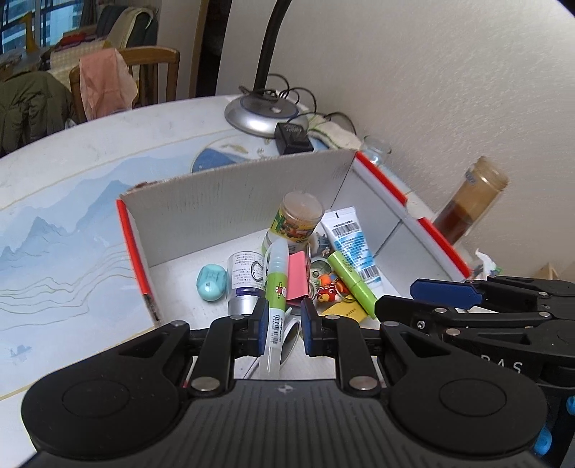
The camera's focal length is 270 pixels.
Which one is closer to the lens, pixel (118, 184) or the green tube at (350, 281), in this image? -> the green tube at (350, 281)
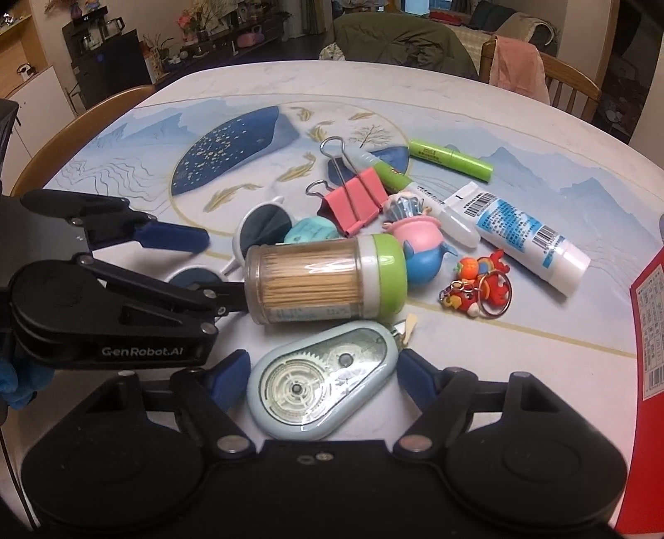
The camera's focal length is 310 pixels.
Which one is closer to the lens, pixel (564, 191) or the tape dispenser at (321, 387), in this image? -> the tape dispenser at (321, 387)
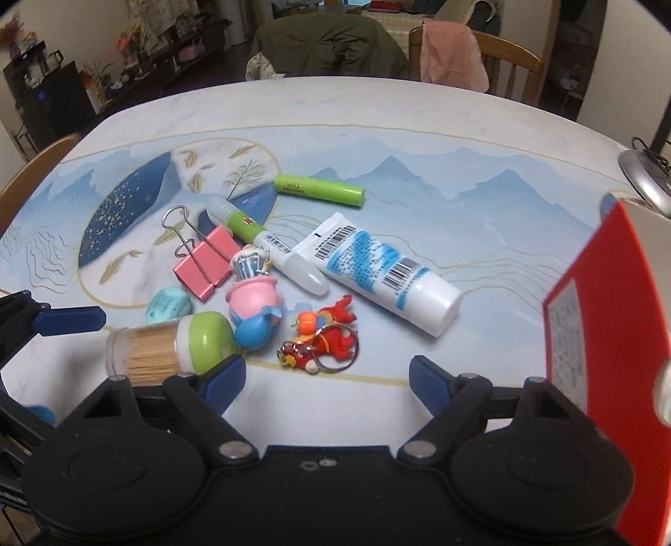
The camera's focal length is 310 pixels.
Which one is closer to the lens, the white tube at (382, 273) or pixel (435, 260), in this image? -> the white tube at (382, 273)
